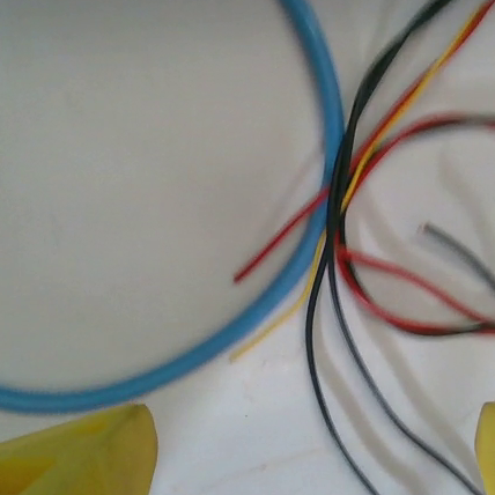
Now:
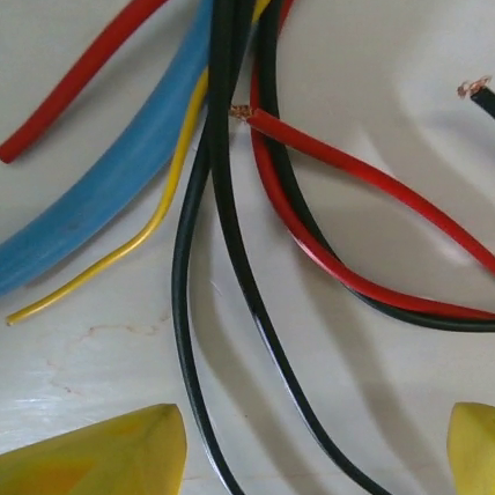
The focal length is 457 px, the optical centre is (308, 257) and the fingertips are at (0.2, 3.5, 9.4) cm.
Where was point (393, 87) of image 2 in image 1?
[392, 230]
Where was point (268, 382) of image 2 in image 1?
[353, 382]
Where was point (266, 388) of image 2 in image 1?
[352, 386]
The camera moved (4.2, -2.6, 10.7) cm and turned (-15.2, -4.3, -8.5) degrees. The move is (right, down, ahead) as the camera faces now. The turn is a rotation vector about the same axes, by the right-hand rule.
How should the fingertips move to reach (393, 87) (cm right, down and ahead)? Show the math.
In image 1: (392, 230)
Lens distortion: small
With the camera's turn undone = (392, 230) rotated by (15.2, 4.3, 8.5) degrees = (446, 119)
Parallax in x = 446 - 393 = 53 px
Pixels from centre = 446 - 308 = 138 px
Depth = (focal length * move right - pixels from centre * move ahead) / parallax = (457 * 4.2 - 138 * 10.7) / 53 = (1919.4 - 1476.6) / 53 = 442.8 / 53 = 8.4 cm
Right of the camera = (x - centre x) * depth / focal length = (393 - 308) * 8.4 / 457 = 1.6 cm
Down from the camera = (y - centre y) * depth / focal length = (87 - 257) * 8.4 / 457 = -3.1 cm
Offset = (right, down, depth) - fingertips = (1.6, -3.1, 8.4) - (0.2, 3.5, 9.4) = (1.4, -6.6, -1.0) cm
Between the fingers? no
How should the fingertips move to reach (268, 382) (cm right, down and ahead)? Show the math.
In image 1: (353, 382)
Lens distortion: small
With the camera's turn undone = (353, 382) rotated by (15.2, 4.3, 8.5) degrees = (376, 266)
Parallax in y = 266 - 382 = -116 px
Pixels from centre = 266 - 257 = 9 px
Depth = (focal length * move down - pixels from centre * move ahead) / parallax = (457 * (-2.6) - 9 * 10.7) / (-116) = (-1188.2 - 96.3) / (-116) = -1284.5 / (-116) = 11.1 cm
Right of the camera = (x - centre x) * depth / focal length = (268 - 308) * 11.1 / 457 = -1.0 cm
Down from the camera = (y - centre y) * depth / focal length = (382 - 257) * 11.1 / 457 = 3.0 cm
Offset = (right, down, depth) - fingertips = (-1.0, 3.0, 11.1) - (0.2, 3.5, 9.4) = (-1.2, -0.5, 1.7) cm
Between the fingers? no
